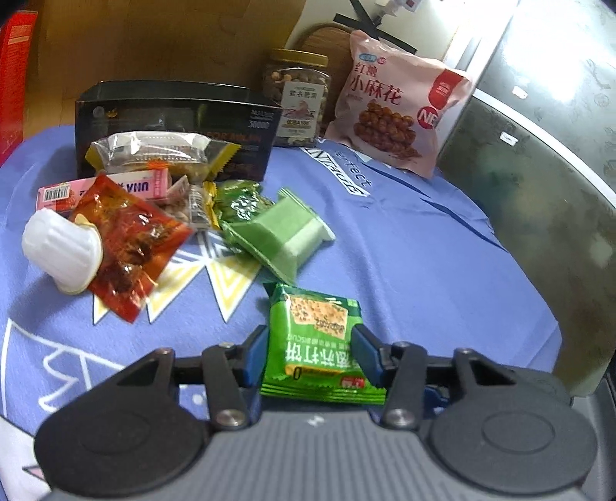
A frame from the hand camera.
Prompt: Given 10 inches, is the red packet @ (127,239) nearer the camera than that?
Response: yes

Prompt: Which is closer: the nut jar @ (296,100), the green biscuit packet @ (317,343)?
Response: green biscuit packet

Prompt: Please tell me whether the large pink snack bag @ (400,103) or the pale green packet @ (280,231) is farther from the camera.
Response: large pink snack bag

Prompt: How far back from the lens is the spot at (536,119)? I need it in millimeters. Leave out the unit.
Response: 408

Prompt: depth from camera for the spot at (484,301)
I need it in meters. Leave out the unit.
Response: 0.29

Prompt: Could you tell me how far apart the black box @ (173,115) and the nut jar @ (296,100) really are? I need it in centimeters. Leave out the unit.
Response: 22

